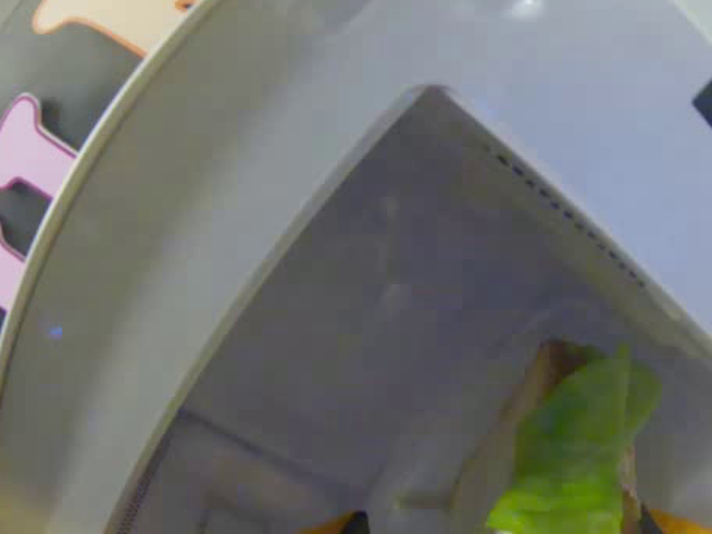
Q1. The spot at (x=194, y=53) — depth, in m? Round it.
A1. 0.06

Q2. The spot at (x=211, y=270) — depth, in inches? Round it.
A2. 3

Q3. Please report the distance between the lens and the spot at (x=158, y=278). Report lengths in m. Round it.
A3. 0.07

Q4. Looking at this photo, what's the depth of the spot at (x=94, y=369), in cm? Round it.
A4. 8

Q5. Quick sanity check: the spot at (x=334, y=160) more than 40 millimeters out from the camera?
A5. yes

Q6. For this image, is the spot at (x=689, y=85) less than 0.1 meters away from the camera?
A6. yes

